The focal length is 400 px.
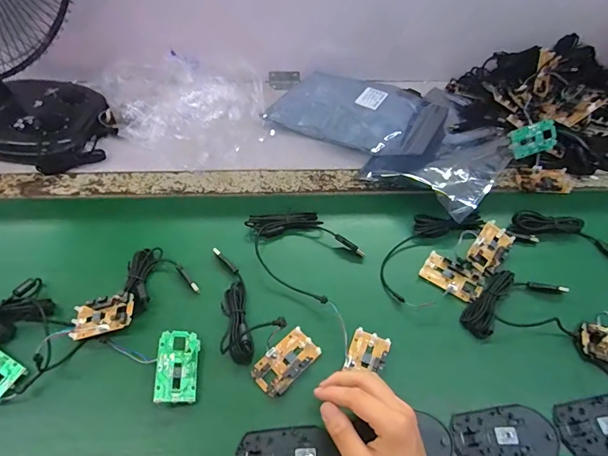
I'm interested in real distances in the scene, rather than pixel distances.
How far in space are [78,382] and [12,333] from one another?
0.379 feet

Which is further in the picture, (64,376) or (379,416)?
(64,376)

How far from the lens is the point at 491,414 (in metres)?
0.444

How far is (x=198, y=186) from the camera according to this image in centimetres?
63.5

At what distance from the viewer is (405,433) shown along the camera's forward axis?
34.7 centimetres

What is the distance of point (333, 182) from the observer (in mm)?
642

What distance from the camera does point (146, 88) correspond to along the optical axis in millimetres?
722

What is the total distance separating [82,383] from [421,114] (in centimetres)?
64.2

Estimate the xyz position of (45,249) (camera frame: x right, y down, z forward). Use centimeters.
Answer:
(-37.4, 3.1, 57.9)

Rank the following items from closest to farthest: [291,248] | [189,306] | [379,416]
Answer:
1. [379,416]
2. [189,306]
3. [291,248]

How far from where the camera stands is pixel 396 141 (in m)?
0.639

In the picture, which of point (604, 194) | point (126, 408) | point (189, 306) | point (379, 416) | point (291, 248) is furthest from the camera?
point (604, 194)

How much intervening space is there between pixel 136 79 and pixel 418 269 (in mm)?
604

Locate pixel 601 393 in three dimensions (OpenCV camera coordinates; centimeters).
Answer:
(34.4, 19.1, 46.3)

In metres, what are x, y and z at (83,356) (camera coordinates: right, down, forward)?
(-0.267, 0.156, 0.483)

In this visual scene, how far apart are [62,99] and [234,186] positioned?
1.140 feet

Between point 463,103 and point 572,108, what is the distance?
0.582 feet

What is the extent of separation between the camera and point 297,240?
22.80 inches

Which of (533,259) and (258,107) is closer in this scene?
(533,259)

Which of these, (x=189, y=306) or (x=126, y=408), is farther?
(x=189, y=306)

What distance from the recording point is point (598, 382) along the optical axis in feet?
1.549

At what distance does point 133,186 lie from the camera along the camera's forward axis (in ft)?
2.077

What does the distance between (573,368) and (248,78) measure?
0.664 m
